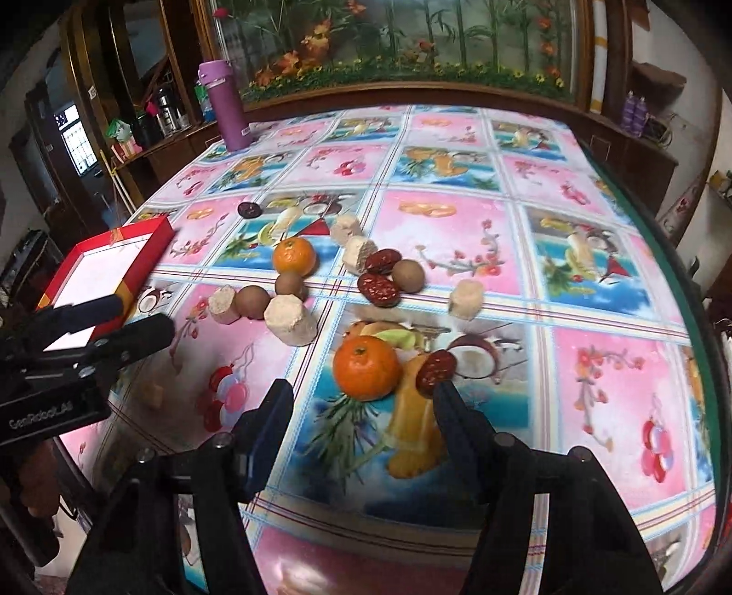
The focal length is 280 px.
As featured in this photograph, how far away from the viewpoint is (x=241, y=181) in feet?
1.19

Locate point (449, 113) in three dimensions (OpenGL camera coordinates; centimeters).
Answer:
(15.8, 34.8, -43.7)

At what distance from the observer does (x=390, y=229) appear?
23.9 centimetres

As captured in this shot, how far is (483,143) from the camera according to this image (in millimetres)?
368

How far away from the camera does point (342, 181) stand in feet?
1.01

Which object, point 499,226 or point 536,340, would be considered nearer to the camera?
point 536,340

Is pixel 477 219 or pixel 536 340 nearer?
pixel 536 340

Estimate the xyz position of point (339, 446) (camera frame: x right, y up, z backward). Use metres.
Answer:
(-0.013, -0.075, -0.130)

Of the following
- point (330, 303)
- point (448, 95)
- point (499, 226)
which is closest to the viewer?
point (330, 303)

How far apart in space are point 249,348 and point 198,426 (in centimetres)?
6.3

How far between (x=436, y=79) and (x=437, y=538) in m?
1.42

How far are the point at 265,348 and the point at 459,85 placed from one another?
4.240 feet

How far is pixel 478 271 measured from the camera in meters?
0.20

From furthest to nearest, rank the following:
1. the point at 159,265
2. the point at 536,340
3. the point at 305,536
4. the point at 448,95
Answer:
the point at 448,95
the point at 159,265
the point at 536,340
the point at 305,536

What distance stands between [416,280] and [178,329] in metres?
0.19

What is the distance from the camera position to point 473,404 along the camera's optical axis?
13.6cm

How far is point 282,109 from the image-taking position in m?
1.11

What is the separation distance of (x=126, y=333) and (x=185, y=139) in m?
1.57

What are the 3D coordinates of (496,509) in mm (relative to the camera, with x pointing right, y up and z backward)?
(29, -47, -45)

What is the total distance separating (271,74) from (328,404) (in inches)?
60.15

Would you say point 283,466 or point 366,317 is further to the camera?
point 366,317

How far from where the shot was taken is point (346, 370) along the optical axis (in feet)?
0.43

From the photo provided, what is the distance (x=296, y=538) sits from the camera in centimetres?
9.6
